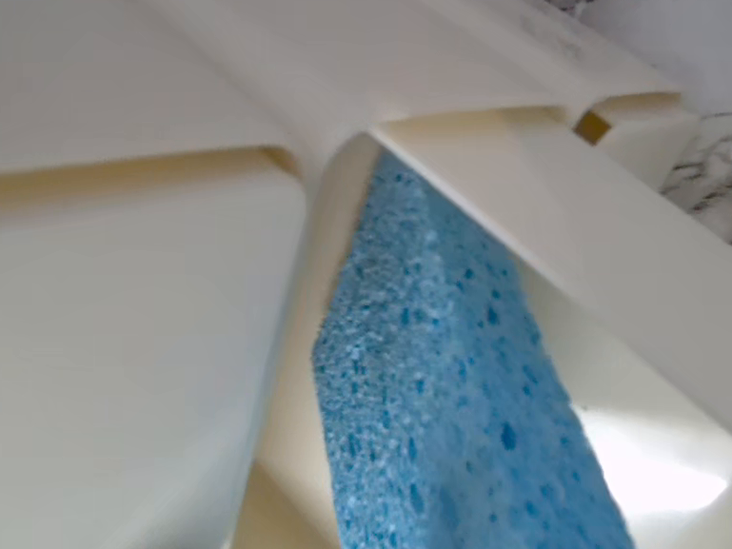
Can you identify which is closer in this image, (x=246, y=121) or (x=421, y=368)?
(x=246, y=121)

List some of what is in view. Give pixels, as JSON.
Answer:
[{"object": "blue sticky note", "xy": [466, 480]}]

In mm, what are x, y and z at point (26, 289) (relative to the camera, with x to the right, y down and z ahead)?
(-31, 2, 67)

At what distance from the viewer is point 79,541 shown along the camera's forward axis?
0.312ft

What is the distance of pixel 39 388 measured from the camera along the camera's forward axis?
0.075 m

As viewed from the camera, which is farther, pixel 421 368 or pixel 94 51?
pixel 421 368

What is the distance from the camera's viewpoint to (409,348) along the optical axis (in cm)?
11.1

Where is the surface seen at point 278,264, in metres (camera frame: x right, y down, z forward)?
(-0.011, -0.001, 0.090)

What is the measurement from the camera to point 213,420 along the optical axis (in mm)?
100

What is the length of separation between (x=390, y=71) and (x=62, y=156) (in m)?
0.056

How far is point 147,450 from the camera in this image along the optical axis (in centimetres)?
9.4

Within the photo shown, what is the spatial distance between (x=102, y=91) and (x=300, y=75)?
2.7 cm

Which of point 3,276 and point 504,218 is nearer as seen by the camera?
point 3,276

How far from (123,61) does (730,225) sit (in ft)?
0.573

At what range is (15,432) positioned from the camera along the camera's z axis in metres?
0.076

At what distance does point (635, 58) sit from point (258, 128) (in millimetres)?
155

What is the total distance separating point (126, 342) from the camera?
7.9cm

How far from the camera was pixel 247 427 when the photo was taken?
0.359ft
